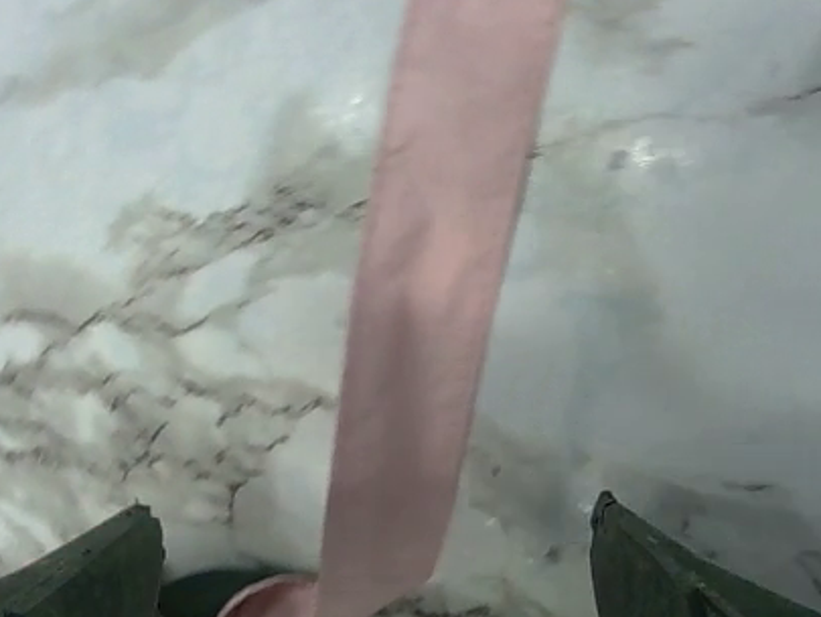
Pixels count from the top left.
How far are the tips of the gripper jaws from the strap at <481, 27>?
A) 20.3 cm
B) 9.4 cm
B)
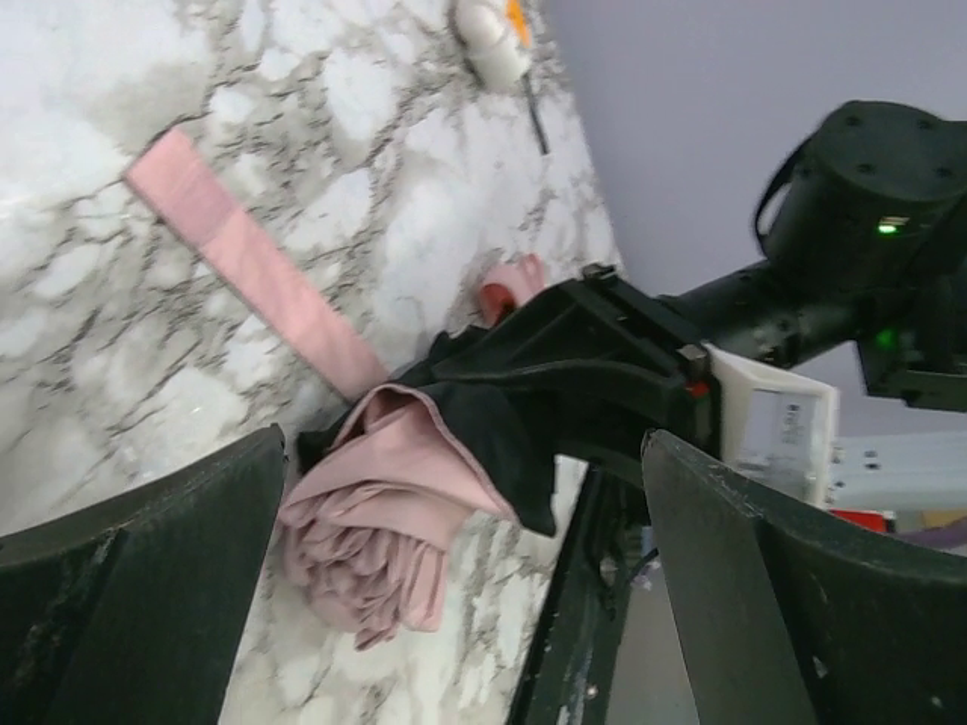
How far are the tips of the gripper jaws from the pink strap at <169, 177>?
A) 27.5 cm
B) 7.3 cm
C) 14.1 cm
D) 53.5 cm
C)
